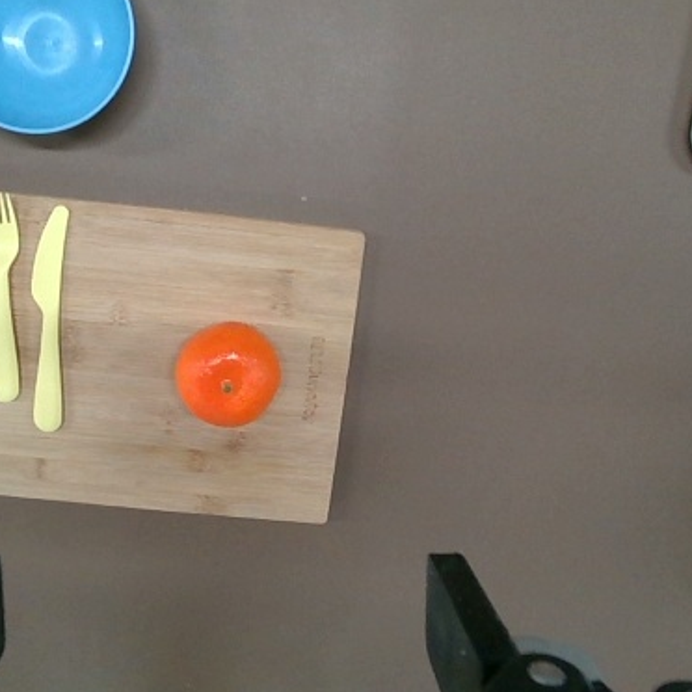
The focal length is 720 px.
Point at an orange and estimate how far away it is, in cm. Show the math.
Location: (229, 365)
Edge pixels: (175, 374), (279, 374)
Apparent span = 279 − 175 = 104 px
Physical span ≈ 7.4 cm
Depth = focal length × physical span / apparent span = 720 × 7.4 / 104 = 51.2 cm
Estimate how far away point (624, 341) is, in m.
0.58
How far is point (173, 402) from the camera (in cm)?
56.3
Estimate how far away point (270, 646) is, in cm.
61.2
